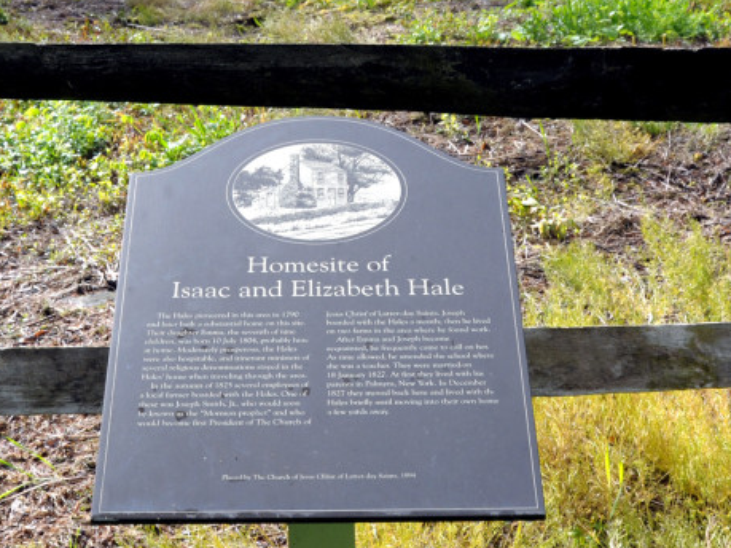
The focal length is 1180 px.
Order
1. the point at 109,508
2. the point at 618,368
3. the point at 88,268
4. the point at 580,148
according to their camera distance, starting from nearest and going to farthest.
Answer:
1. the point at 109,508
2. the point at 618,368
3. the point at 88,268
4. the point at 580,148

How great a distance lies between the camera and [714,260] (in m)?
4.32

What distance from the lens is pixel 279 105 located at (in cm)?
306

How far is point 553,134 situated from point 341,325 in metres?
3.90

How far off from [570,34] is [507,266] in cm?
460

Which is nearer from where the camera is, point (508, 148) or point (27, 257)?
point (27, 257)

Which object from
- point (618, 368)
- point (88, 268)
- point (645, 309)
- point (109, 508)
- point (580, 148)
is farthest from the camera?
point (580, 148)

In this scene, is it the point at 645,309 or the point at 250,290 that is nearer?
the point at 250,290

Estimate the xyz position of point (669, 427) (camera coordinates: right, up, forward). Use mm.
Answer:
(826, -414, 3272)

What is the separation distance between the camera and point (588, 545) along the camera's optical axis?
2988 mm

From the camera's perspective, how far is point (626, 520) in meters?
3.07

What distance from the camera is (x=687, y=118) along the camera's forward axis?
313 centimetres

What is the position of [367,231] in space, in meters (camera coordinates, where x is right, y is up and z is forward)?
(0.00, 0.08, 2.17)

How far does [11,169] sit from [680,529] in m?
3.62

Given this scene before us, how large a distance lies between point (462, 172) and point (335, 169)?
0.25 m

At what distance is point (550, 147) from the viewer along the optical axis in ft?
18.4

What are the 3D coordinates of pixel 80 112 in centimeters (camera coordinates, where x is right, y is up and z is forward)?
(-143, 81, 582)

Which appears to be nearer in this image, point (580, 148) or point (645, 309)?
point (645, 309)

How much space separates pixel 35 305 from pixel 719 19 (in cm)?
449

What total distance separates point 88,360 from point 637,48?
1573 mm

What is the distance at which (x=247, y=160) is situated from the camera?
7.43 ft

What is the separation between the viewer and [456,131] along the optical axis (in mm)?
5688

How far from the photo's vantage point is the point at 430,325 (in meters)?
2.10
